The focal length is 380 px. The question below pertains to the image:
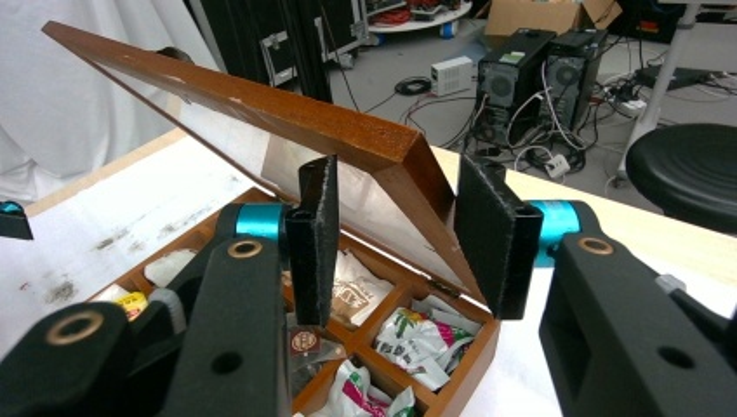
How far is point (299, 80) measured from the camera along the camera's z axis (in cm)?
146.3

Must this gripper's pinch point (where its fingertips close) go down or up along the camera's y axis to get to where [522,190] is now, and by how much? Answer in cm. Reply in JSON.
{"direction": "up", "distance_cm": 2.9}

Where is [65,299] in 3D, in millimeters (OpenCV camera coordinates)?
(-292, 87, 362)

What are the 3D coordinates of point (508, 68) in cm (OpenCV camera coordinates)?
(52.5, -52.4, 139.6)

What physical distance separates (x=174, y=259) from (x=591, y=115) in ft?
6.23

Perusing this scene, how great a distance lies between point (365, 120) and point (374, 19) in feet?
9.22

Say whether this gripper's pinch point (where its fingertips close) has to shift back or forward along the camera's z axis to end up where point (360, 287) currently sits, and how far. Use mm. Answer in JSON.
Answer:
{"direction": "forward", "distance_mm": 155}

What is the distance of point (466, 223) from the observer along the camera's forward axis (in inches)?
4.34

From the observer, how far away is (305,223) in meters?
0.08

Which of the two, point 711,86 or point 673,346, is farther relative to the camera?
point 711,86

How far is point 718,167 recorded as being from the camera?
0.70 metres

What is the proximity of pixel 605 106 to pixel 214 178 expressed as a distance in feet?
6.13

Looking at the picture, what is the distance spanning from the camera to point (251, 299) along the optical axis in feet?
0.20

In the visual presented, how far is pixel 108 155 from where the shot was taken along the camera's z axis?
165.3 centimetres

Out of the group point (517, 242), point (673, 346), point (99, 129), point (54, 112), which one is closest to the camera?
point (673, 346)

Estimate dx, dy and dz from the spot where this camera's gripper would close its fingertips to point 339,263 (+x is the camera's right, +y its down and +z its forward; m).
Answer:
(-0.030, 0.032, 0.171)

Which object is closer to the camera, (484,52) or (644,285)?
(644,285)

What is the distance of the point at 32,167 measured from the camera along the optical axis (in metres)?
1.47

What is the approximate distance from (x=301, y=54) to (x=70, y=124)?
979 mm

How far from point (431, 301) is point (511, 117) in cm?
143.7

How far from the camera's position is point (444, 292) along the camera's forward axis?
24.8cm

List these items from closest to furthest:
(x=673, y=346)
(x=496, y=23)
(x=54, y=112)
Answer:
(x=673, y=346) < (x=54, y=112) < (x=496, y=23)

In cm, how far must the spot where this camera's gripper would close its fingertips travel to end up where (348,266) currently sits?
17.6

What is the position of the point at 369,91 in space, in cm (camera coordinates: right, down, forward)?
(1.2, -68.8, 219.2)

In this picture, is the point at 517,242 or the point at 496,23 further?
the point at 496,23

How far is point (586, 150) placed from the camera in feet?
5.06

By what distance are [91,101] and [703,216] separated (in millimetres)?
1975
